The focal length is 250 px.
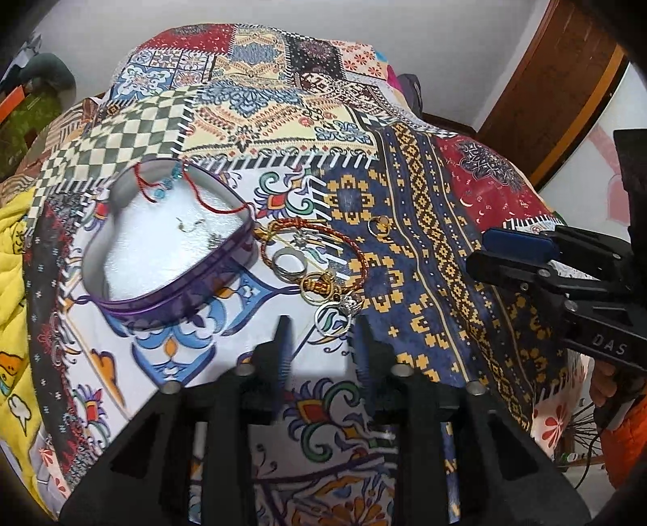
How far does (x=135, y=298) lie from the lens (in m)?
0.09

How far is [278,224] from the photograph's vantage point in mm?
165

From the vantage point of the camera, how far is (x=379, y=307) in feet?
0.49

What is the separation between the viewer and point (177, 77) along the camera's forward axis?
13.36 inches

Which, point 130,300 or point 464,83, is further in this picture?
point 464,83

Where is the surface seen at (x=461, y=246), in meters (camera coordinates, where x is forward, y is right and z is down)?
(0.205, 0.126, -0.014)

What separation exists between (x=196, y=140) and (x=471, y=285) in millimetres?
263

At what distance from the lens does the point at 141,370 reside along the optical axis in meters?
0.09

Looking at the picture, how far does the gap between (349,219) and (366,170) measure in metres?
0.05

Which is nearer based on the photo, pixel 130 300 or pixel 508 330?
pixel 130 300

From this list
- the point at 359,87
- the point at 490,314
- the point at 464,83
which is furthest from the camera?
the point at 464,83

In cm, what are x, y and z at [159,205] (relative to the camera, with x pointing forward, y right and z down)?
(12.4, -10.0, -3.4)

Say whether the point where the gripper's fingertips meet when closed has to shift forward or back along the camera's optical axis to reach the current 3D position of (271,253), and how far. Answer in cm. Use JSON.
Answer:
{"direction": "forward", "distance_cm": 2.2}

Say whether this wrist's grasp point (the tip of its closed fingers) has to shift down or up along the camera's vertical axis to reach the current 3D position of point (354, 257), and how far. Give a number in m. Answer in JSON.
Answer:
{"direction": "up", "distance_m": 0.037}

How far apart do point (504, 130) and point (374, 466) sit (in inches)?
87.59

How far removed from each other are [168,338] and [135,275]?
0.04 metres

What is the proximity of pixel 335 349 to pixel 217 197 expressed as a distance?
110 mm

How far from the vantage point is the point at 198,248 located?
0.12 meters

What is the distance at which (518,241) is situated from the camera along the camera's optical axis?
0.13 metres

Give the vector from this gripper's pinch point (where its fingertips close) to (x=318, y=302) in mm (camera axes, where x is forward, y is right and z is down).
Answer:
(13, -3, -11)

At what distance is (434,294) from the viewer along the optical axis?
164 millimetres

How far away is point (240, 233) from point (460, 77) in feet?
6.68

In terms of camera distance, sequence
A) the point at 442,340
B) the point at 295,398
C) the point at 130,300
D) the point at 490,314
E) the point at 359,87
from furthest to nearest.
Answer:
1. the point at 359,87
2. the point at 490,314
3. the point at 442,340
4. the point at 295,398
5. the point at 130,300

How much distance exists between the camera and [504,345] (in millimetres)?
152

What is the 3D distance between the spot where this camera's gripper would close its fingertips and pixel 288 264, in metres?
0.04

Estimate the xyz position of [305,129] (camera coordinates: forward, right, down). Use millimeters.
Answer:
(192, -17, -113)

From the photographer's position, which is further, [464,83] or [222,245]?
[464,83]
